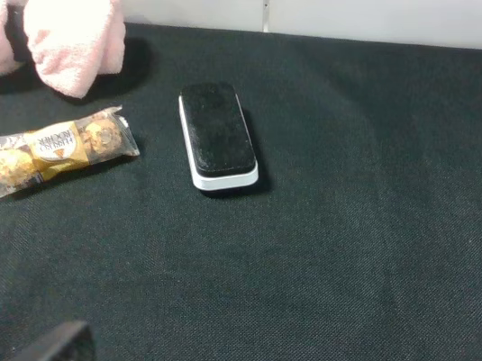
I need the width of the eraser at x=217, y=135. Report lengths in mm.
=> 60 mm
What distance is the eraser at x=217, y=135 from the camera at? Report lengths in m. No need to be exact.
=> 0.50 m
